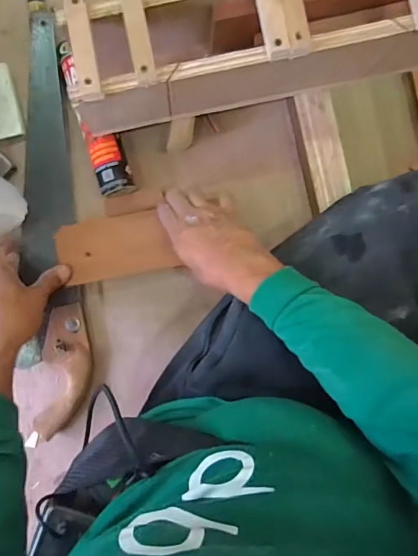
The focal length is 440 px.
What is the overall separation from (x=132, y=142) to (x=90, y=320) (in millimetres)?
258

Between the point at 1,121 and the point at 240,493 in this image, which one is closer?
the point at 240,493

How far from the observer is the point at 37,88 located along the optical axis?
1.896 ft

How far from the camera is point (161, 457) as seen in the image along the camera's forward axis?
0.384 meters

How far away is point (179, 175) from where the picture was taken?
0.620 m

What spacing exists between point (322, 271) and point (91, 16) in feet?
1.181

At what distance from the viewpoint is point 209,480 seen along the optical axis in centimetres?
33.4

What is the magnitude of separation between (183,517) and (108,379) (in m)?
0.349

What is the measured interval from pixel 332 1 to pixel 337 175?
0.204 m

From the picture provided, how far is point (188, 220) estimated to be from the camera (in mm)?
522

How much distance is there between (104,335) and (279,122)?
0.386 meters

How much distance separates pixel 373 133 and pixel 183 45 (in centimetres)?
61.3

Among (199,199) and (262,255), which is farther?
(199,199)

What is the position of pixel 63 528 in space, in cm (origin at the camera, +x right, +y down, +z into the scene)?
(-11.8, 20.2, 35.4)

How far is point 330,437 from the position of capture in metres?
0.396

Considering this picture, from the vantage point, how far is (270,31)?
0.437 meters

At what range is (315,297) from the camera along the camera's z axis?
41.5 centimetres

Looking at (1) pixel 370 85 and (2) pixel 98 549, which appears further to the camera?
(1) pixel 370 85

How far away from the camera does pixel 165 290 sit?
0.620 meters

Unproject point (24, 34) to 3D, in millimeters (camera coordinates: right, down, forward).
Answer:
(-262, -346, 601)

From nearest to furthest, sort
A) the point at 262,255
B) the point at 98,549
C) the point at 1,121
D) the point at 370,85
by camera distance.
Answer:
1. the point at 98,549
2. the point at 262,255
3. the point at 1,121
4. the point at 370,85

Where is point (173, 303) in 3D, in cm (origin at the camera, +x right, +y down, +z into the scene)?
(-5.1, 3.5, 61.8)

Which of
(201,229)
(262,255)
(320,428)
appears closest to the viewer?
(320,428)
